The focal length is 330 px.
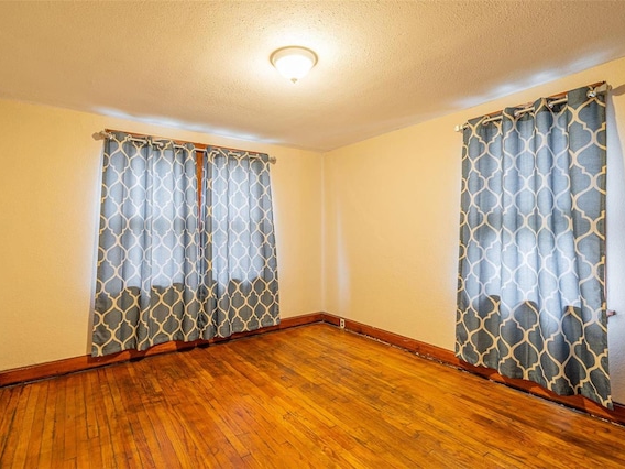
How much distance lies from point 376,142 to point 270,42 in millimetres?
2213

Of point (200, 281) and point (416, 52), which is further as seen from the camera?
point (200, 281)

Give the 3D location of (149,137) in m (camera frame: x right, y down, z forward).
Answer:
(-1.60, -0.95, 3.19)

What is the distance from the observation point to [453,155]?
123 inches

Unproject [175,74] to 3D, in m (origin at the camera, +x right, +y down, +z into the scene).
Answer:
(-0.95, -1.11, 2.27)

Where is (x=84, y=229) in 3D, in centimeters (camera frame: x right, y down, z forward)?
(-208, -5, 296)

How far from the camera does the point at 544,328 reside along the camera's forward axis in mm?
2422

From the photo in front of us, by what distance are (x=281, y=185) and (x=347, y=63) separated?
223 cm

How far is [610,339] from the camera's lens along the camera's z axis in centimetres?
222

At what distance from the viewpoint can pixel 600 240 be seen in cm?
217

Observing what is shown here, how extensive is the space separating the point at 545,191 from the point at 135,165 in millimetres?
3434

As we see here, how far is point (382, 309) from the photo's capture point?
3806 millimetres

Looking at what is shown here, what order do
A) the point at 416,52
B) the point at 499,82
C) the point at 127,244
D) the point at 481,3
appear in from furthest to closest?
the point at 127,244
the point at 499,82
the point at 416,52
the point at 481,3

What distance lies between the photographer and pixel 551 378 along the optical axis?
2.34 metres

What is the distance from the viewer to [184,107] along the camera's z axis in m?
2.87

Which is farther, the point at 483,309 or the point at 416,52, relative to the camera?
the point at 483,309

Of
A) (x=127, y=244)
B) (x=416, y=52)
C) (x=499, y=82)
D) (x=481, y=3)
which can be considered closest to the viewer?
(x=481, y=3)

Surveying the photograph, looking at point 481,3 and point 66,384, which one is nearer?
point 481,3

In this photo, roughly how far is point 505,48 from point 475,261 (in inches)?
62.5

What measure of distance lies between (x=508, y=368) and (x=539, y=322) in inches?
17.4

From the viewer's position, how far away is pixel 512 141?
2.61 metres

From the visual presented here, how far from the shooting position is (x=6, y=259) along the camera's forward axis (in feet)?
8.65

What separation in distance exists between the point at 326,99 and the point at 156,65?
50.8 inches
